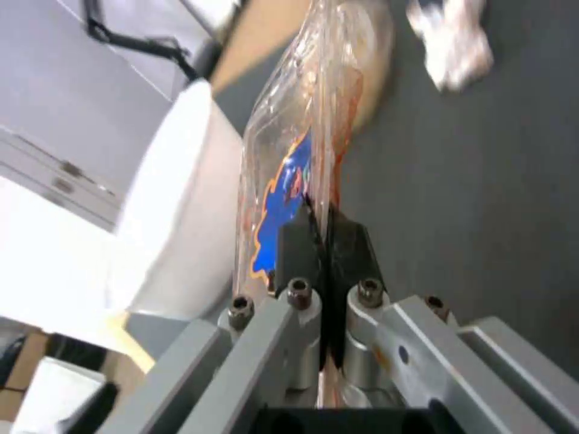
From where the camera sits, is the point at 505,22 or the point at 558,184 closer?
the point at 558,184

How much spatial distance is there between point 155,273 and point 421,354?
0.240 metres

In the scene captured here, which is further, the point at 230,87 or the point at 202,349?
the point at 230,87

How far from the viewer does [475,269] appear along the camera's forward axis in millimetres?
157

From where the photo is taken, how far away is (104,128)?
1.002 meters

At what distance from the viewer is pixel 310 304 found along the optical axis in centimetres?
9.0

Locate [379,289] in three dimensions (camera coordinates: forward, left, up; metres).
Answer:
(0.090, -0.027, -0.017)

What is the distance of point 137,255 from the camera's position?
15.87 inches

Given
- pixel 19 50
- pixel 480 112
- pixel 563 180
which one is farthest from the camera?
pixel 19 50

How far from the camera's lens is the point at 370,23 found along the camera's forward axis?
239mm

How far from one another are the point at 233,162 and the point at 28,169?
82.9 centimetres

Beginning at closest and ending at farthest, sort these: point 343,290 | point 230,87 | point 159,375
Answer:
point 159,375 → point 343,290 → point 230,87

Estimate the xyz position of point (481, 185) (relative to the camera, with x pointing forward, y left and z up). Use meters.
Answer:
(0.169, -0.111, 0.014)

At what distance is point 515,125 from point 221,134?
0.841 ft

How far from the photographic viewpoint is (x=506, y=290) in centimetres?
14.4

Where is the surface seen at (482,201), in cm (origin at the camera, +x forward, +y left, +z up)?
(16.5, -10.9, 0.7)

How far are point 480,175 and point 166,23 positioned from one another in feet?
3.218

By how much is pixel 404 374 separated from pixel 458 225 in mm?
120

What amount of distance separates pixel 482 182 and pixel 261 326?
0.510ft

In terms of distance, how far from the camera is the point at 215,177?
0.302 meters

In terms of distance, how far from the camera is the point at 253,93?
476 mm

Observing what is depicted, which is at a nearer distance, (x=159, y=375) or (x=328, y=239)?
(x=159, y=375)

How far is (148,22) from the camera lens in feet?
2.968
